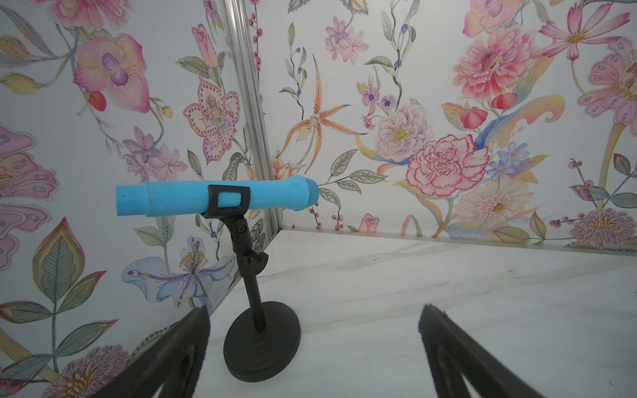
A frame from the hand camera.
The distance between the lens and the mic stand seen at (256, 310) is 31 centimeters.
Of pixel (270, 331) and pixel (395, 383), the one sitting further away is pixel (270, 331).
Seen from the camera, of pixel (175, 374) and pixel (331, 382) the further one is pixel (331, 382).
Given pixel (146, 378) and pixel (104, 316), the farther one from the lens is pixel (104, 316).
